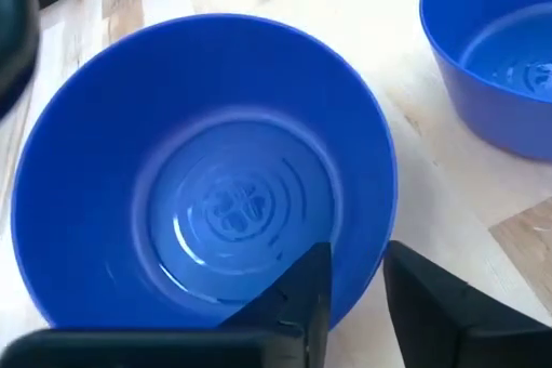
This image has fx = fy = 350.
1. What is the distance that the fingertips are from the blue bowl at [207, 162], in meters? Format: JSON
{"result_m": 0.083}
